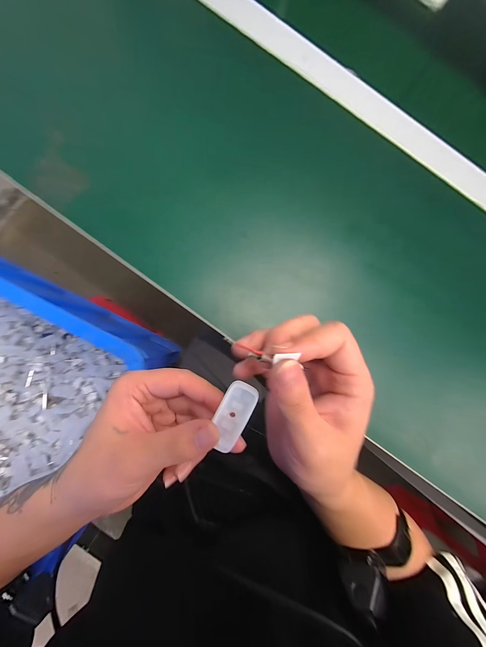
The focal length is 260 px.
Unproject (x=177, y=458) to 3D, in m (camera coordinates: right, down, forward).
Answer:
(-0.038, 0.077, 0.149)

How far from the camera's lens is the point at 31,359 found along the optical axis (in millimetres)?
499

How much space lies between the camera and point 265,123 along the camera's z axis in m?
0.451

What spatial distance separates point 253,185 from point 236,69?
6.97 inches

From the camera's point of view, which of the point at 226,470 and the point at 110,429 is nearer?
the point at 110,429

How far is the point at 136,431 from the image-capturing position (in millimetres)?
167

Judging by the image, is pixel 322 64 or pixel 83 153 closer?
pixel 322 64

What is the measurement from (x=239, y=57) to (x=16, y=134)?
34.4 centimetres

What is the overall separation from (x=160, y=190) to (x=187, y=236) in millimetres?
106

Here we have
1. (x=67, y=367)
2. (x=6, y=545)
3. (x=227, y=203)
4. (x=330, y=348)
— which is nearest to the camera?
(x=330, y=348)

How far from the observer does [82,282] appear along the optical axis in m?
0.881

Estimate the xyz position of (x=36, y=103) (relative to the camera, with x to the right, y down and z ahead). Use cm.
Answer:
(-29.2, -31.2, 36.8)

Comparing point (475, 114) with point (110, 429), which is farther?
point (475, 114)

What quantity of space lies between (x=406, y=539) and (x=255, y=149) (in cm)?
60.8

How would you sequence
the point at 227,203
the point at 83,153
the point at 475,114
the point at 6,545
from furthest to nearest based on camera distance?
1. the point at 475,114
2. the point at 227,203
3. the point at 83,153
4. the point at 6,545

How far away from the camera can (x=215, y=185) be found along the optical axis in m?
0.548

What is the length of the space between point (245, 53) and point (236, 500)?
24.43 inches

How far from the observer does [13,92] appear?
34.7 cm

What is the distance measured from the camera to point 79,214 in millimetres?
477

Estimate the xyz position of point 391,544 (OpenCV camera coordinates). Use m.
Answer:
(0.138, 0.205, 0.242)

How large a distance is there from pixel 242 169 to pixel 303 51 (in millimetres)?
224

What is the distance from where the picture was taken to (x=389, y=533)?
0.794 ft

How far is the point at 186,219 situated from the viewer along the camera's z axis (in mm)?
580
